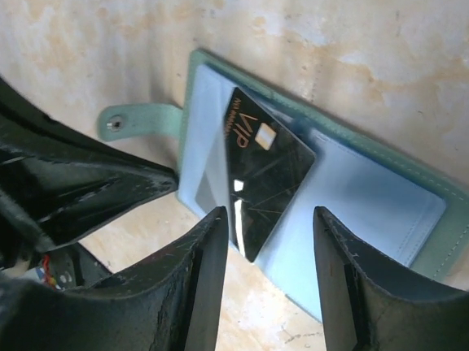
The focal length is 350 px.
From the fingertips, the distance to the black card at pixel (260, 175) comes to 0.031 meters.
